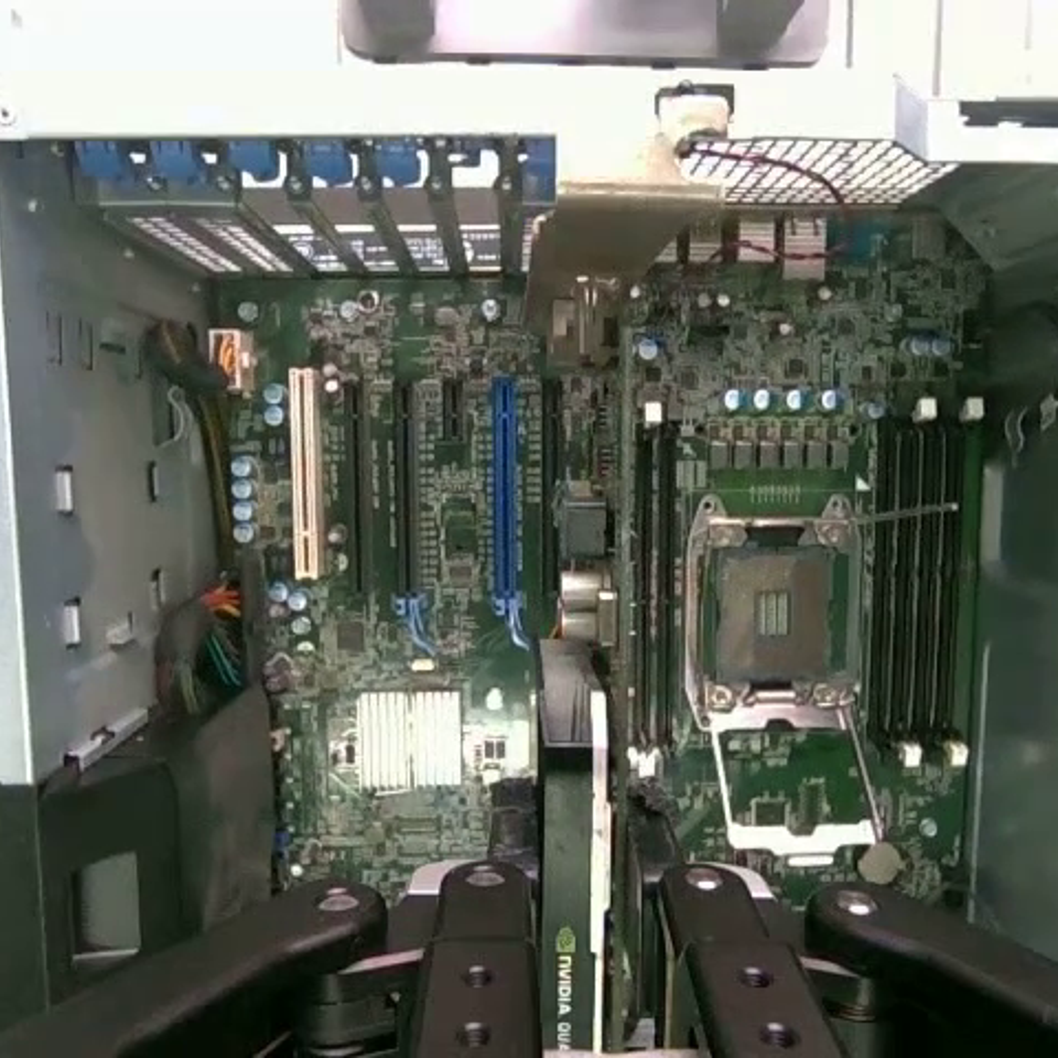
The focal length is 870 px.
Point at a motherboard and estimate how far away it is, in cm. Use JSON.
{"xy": [728, 505], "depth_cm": 37.3}
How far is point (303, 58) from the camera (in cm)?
36.8
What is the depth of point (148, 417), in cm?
30.5
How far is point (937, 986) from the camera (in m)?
0.087
